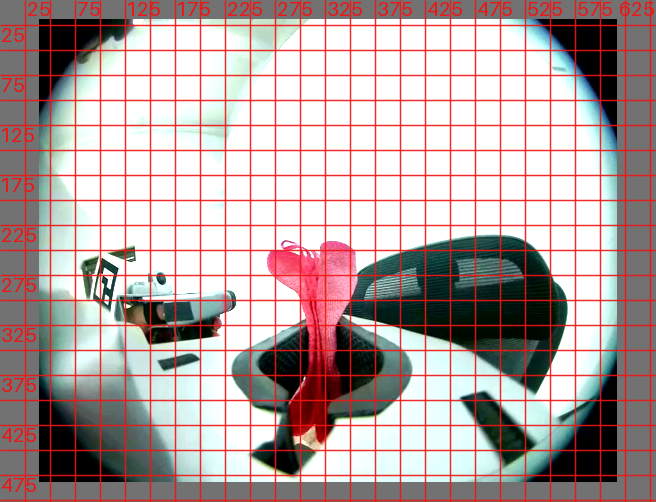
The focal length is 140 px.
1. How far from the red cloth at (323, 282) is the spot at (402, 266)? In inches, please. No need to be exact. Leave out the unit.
7
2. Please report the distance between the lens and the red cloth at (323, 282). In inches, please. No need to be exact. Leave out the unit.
4
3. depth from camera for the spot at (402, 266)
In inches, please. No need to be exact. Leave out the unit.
8
